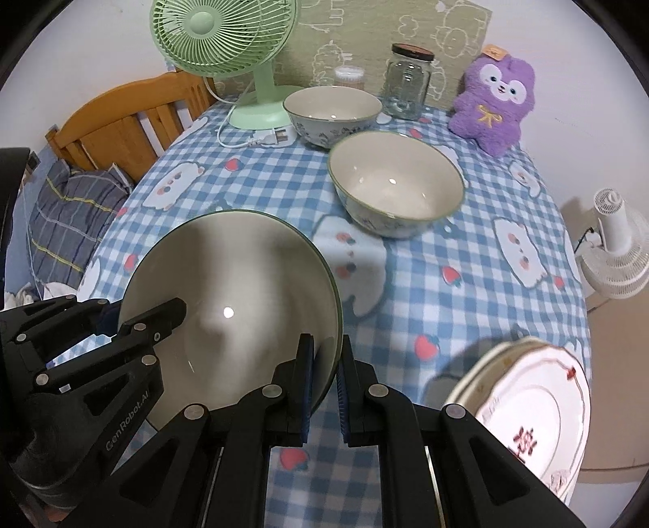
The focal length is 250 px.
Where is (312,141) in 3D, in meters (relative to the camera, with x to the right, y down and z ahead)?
(-0.013, -0.175, 0.283)

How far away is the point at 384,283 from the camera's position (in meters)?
0.225

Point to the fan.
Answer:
[227, 53]

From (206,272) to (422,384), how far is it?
0.185 m

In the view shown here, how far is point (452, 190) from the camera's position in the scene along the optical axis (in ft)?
0.656

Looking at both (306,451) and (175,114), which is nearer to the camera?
(306,451)

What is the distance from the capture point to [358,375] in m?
0.089

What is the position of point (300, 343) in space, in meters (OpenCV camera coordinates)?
(-0.010, 0.029, 0.109)

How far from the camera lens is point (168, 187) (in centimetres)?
29.1

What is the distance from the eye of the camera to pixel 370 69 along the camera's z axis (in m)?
0.358

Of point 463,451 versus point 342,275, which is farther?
point 342,275

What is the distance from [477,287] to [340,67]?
0.428m

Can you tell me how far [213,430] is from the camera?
0.062 m

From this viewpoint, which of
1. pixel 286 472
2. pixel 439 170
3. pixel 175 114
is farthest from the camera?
pixel 175 114

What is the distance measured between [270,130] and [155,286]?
329 millimetres

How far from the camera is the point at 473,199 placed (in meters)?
0.279

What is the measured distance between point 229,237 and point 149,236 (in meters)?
0.197

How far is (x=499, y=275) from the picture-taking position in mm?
228
